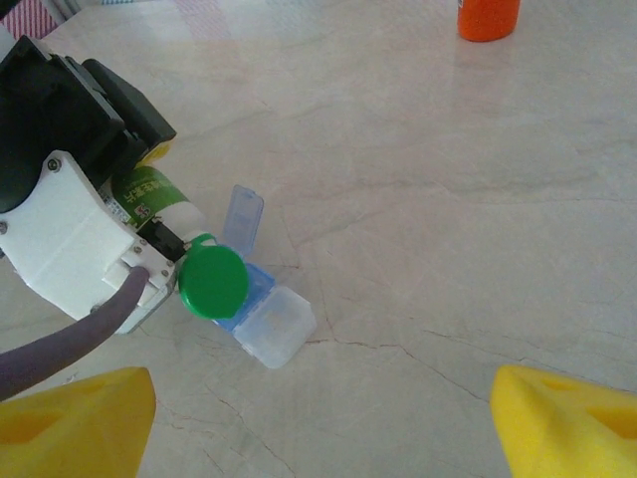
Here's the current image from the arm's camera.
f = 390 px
Give the two-axis move, ignoring depth, that centers the gripper on the orange bottle at (485, 20). Give it in cm.
=> 15.1 right; 9.6 up
How far to the left or right of where the gripper is pointing is the green cap at (213, 274) in cm?
=> 5.2 left
I need the approach-axis distance from the fingertips to the green cap at (213, 274). Give it in cm.
=> 10.1
How deep is the orange bottle at (485, 20) relative to the fingertips, in the gripper's pointing direction in cm?
=> 33.3
